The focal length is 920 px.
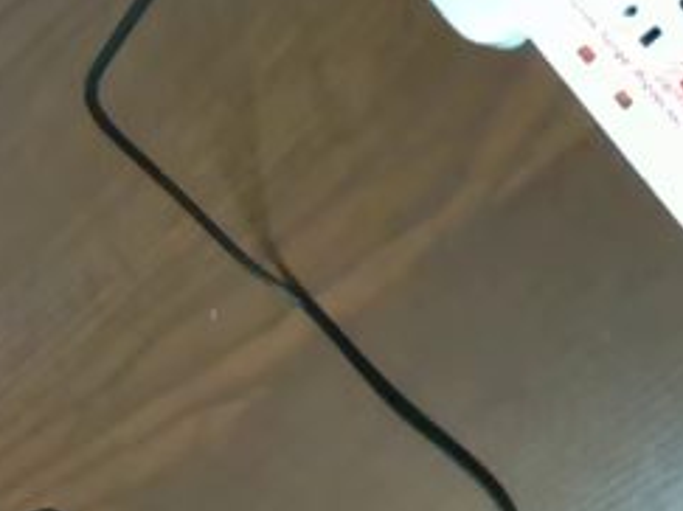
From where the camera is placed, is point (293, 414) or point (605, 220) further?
point (293, 414)

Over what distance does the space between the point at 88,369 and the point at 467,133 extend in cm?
23.0

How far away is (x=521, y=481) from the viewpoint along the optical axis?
15.00 inches

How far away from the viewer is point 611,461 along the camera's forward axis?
362 millimetres

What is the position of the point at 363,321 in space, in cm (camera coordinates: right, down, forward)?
(1.2, 2.9, 40.9)

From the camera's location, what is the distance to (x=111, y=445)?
0.480m

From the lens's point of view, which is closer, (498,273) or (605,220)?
(605,220)

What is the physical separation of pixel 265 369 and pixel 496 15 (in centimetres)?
20.3

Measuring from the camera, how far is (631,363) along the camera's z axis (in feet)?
1.162

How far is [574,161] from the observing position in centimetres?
35.7

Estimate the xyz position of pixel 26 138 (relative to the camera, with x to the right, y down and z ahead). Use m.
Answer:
(-0.152, -0.058, 0.485)

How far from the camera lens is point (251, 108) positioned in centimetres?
42.4

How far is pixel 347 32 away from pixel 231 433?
0.194 m

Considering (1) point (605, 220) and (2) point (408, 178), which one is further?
(2) point (408, 178)

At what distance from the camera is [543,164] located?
363mm

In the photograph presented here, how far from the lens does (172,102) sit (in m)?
0.444

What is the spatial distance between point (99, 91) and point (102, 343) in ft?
0.403

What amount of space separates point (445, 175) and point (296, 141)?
0.072m

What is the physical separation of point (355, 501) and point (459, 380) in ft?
0.254

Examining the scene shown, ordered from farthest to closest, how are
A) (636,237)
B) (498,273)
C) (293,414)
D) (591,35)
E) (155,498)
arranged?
(155,498) > (293,414) > (498,273) > (636,237) > (591,35)

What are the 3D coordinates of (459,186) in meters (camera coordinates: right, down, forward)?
(0.051, -0.029, 0.381)

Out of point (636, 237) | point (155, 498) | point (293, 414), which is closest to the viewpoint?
point (636, 237)

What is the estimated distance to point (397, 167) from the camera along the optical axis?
39.4 centimetres
